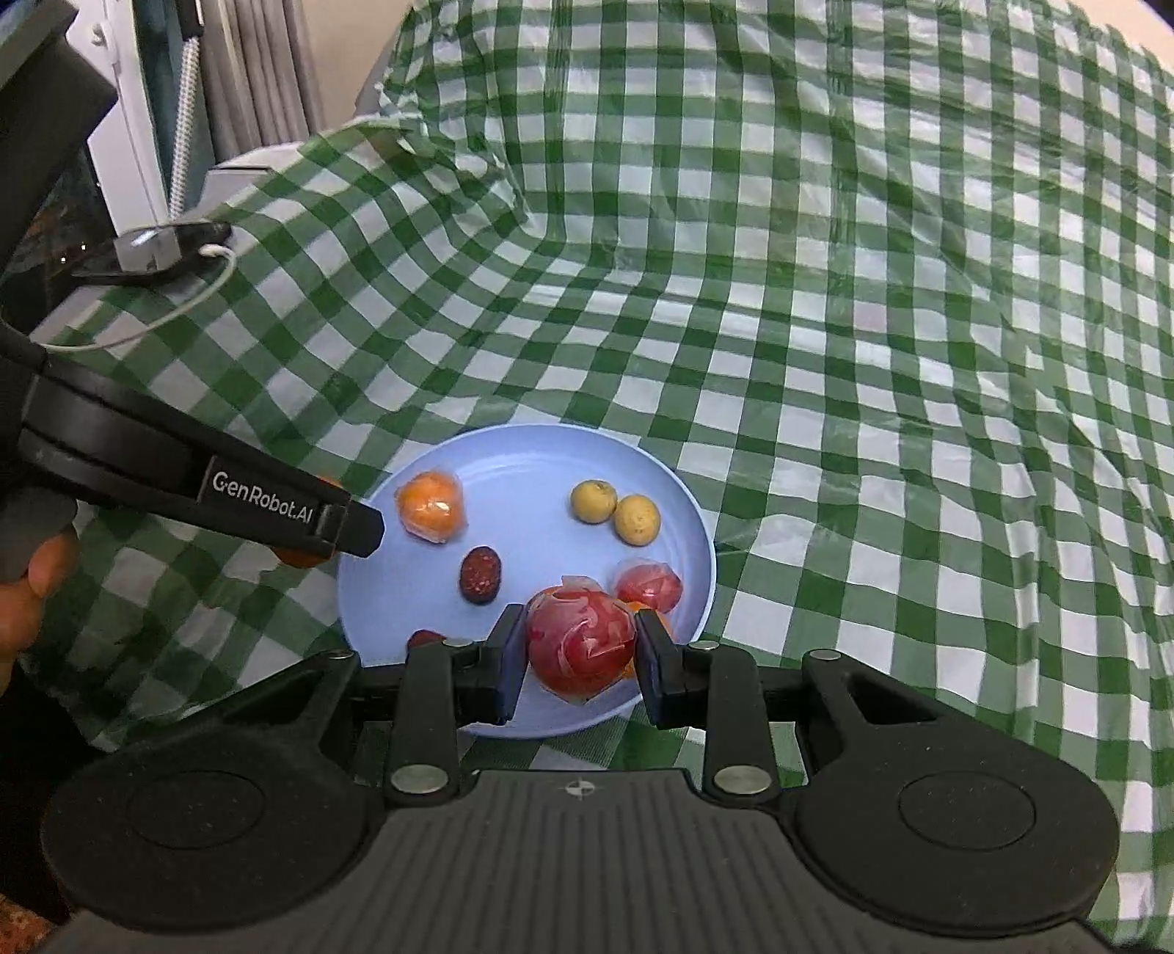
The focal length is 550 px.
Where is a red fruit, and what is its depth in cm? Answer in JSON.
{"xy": [478, 581], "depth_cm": 27.5}
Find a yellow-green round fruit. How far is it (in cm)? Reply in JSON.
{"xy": [593, 501], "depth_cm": 30.6}
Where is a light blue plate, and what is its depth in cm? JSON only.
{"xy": [519, 472], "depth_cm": 33.5}
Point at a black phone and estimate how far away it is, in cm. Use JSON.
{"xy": [156, 253], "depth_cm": 27.4}
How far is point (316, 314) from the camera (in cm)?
36.7
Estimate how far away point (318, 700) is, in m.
0.073
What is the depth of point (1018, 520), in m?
0.294
